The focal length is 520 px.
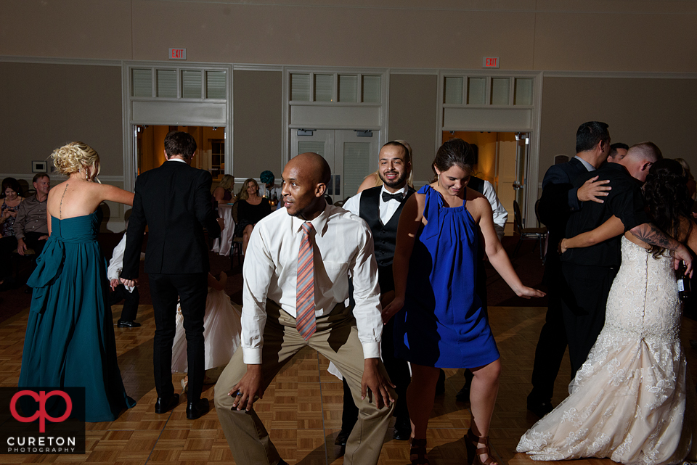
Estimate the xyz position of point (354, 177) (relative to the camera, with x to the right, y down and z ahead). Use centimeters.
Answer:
(13, -119, 1125)

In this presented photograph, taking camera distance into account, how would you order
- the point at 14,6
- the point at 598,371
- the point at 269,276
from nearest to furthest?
1. the point at 269,276
2. the point at 598,371
3. the point at 14,6

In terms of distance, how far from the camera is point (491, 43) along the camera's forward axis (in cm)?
1073

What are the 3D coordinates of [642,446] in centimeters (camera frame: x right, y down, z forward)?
(132, 96, 234)

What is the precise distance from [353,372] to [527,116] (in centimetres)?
1027

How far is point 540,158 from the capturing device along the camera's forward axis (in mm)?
11094

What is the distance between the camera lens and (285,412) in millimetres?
2975

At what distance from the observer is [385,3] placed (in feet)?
34.4

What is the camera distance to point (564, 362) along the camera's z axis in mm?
3854

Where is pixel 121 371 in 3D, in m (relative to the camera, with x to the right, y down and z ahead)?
(-1.53, 0.94, 3.52)

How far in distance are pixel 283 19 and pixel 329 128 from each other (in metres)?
2.32

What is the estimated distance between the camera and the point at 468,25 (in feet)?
34.8

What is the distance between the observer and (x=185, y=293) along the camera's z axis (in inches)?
110

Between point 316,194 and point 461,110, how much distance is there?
31.9ft

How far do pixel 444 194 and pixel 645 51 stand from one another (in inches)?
429

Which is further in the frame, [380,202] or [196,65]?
[196,65]

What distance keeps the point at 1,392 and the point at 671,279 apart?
3.70 meters

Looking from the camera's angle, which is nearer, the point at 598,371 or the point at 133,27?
the point at 598,371

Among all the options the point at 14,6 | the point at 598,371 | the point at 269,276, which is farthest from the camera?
the point at 14,6

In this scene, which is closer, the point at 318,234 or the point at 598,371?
the point at 318,234

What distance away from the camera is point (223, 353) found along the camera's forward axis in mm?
3336

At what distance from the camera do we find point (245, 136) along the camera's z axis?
35.1 ft

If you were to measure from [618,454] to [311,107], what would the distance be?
30.8 feet
